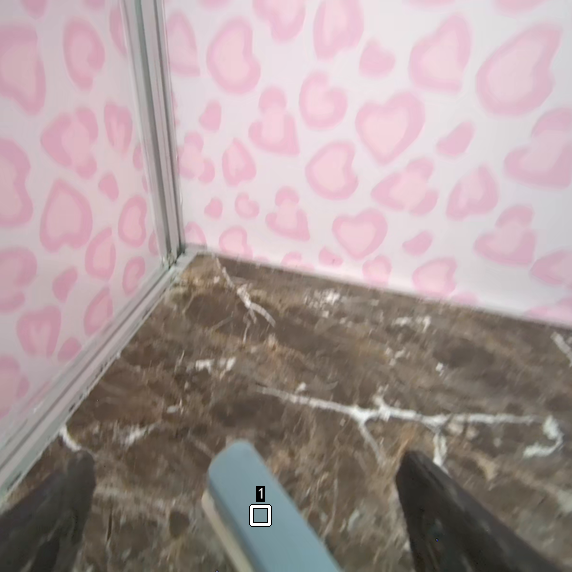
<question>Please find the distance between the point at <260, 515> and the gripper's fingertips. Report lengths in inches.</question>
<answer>4.5</answer>
